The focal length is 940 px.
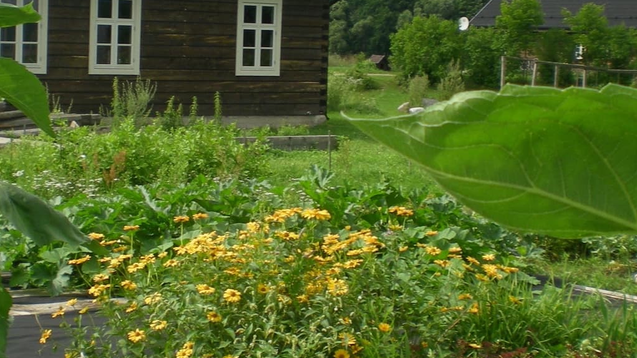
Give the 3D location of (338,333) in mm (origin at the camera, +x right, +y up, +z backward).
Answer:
(82, -652, -4011)

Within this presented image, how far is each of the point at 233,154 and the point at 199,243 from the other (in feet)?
20.3

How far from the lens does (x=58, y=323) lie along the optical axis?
5.46 metres

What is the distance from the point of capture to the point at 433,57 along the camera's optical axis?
1310 inches

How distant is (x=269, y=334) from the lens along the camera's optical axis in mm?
3976

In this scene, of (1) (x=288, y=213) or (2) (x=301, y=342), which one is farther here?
(1) (x=288, y=213)

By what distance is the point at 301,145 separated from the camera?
15537mm

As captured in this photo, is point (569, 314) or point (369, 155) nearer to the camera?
point (569, 314)

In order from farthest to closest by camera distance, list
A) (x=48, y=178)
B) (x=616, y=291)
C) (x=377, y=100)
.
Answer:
(x=377, y=100) > (x=48, y=178) > (x=616, y=291)

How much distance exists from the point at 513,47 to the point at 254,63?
15370mm

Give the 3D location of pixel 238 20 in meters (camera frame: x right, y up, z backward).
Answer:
(-1.55, 3.04, -17.80)

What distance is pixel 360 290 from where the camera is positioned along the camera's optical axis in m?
4.32

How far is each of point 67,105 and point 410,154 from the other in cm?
1692

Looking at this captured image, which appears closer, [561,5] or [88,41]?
[88,41]

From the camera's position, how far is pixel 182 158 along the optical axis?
32.9ft

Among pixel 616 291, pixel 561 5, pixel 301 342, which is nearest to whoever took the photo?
pixel 301 342

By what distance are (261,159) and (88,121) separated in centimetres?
619

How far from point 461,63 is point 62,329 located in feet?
97.5

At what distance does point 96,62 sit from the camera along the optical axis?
16.8 m

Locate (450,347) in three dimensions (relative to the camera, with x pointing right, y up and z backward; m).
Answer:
(0.61, -0.78, -4.43)

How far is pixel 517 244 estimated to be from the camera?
282 inches

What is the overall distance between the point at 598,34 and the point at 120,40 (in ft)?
64.9

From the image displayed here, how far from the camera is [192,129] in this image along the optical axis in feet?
38.2
